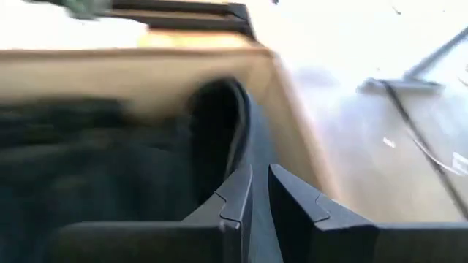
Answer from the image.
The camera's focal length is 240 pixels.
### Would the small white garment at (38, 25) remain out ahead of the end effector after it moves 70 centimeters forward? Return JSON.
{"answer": false}

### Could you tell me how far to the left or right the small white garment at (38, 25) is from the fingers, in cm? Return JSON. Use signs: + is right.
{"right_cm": -31.3}

